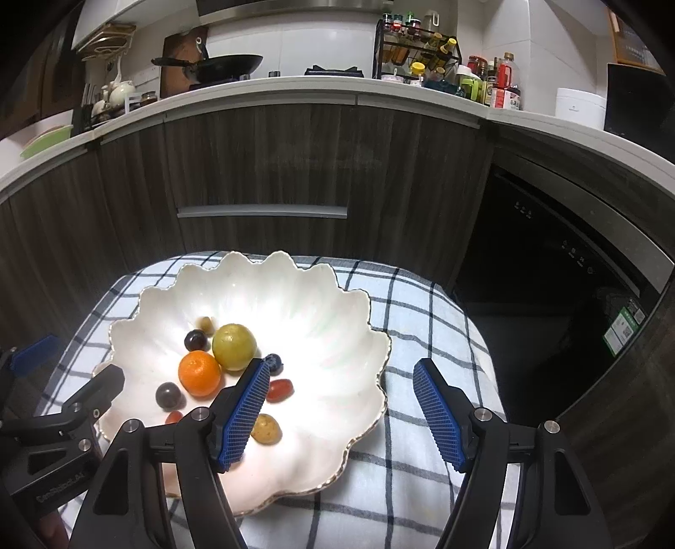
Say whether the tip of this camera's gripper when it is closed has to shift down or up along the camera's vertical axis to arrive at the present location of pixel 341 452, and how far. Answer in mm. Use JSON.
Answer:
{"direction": "down", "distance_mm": 70}

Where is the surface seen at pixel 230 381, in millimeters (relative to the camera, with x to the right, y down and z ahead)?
(-112, 92, 234)

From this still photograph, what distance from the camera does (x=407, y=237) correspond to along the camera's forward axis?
0.798 meters

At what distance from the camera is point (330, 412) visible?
21.1 cm

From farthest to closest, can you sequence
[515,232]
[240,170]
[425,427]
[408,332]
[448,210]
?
1. [448,210]
2. [240,170]
3. [515,232]
4. [408,332]
5. [425,427]

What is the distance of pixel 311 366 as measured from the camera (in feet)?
0.846

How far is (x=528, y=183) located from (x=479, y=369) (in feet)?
1.509

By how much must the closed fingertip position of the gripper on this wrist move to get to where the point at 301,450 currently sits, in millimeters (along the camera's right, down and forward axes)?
(-33, 94, 53)

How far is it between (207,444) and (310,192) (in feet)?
2.396

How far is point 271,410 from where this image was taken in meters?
0.217

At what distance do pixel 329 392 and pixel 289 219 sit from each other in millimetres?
634

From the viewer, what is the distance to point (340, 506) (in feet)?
0.507

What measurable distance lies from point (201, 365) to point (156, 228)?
840 millimetres

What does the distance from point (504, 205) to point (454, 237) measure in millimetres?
254

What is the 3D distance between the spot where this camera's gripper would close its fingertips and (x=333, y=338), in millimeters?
137

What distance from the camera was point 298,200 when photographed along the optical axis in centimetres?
72.8

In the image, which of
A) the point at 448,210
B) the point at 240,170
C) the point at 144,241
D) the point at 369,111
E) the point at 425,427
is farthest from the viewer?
the point at 144,241

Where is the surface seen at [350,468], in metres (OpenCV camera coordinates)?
(0.008, 0.150, 0.182)

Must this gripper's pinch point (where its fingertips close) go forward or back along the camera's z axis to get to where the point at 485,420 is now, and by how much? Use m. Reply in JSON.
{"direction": "back", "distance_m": 0.062}

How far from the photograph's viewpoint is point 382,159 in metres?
0.644

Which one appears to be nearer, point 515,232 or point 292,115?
point 515,232

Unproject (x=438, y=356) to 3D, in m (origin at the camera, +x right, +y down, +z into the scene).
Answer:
(0.111, 0.075, 0.278)

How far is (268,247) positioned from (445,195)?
58.6cm

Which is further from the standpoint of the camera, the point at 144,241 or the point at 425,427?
the point at 144,241

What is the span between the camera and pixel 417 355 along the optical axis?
0.278 metres

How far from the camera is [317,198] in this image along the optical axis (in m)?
0.723

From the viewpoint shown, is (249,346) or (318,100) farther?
(318,100)
